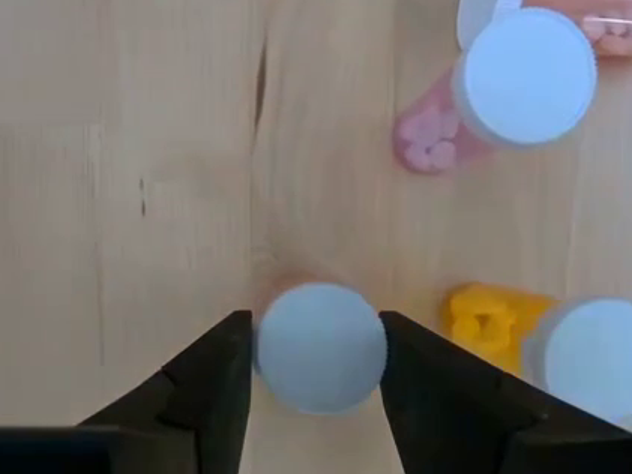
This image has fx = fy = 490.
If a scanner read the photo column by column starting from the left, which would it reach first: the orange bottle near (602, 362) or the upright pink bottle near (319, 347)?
the upright pink bottle
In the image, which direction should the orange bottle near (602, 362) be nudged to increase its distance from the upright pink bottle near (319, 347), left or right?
right
